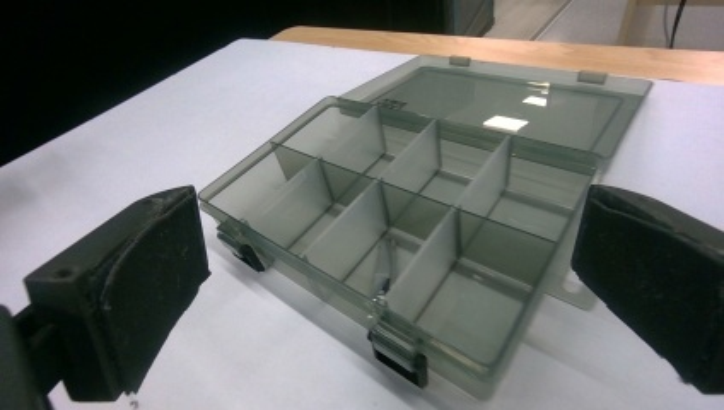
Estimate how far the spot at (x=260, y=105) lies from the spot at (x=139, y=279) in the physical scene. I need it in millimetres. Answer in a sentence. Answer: The distance from the spot at (x=139, y=279) to the spot at (x=260, y=105) is 356 mm.
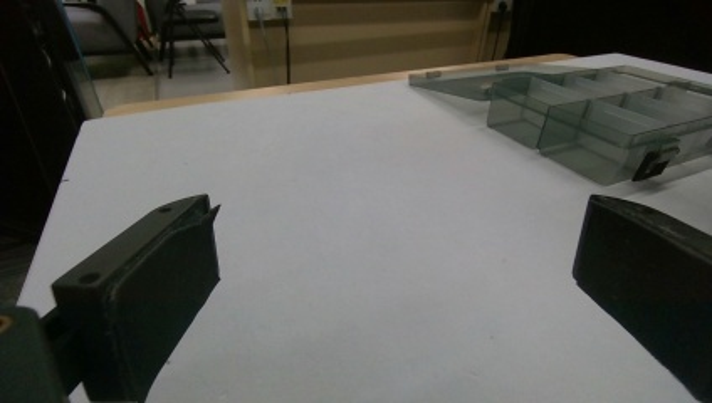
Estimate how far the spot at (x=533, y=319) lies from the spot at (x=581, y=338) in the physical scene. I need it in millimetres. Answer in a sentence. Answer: The distance from the spot at (x=581, y=338) to the spot at (x=533, y=319) is 20 mm.
